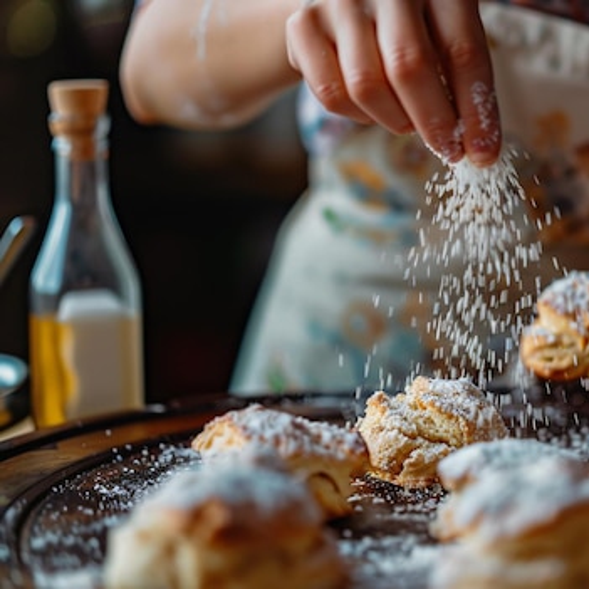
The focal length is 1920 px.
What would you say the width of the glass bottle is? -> 64 millimeters
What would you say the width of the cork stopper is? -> 32 millimeters
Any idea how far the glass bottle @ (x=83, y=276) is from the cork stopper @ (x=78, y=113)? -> 99 millimeters
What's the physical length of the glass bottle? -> 205 millimeters
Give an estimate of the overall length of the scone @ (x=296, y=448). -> 81 millimeters
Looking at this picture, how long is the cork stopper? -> 48 millimeters
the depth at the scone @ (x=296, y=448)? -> 935 millimeters
